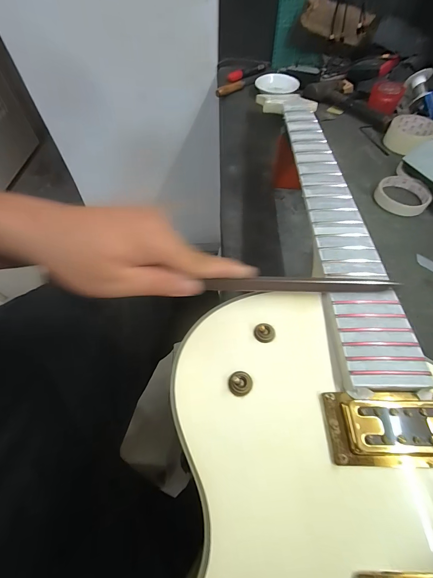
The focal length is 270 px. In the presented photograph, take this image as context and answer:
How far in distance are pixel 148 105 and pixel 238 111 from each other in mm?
1129

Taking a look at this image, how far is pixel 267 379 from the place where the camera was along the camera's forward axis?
7.93 inches

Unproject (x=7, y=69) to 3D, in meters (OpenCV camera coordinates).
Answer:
(-1.130, -1.186, 1.448)

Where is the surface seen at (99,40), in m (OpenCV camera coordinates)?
(-0.526, -1.111, 1.197)

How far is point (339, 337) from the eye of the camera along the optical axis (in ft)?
0.683

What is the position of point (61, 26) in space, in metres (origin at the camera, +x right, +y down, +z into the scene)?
(-0.674, -1.143, 1.164)

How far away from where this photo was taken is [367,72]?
0.671m

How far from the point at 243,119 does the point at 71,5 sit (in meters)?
1.075

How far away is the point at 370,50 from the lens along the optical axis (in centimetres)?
68.5

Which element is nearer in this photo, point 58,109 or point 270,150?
point 270,150

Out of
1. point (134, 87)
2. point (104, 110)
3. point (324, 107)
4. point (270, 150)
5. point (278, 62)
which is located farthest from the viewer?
point (104, 110)

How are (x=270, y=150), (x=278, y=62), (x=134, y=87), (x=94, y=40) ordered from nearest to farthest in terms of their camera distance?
(x=270, y=150)
(x=278, y=62)
(x=94, y=40)
(x=134, y=87)

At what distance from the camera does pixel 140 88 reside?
1.394m

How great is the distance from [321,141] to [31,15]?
156.6cm

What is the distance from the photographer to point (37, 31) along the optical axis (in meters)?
1.219

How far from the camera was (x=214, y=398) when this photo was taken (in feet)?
0.644

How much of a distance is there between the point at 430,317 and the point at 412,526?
0.265m

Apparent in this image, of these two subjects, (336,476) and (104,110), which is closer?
(336,476)

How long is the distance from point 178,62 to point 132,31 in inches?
10.27

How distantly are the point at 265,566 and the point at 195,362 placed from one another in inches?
4.87

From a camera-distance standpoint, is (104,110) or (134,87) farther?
(104,110)

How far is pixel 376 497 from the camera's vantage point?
16.1 cm

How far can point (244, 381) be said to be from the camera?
198 millimetres
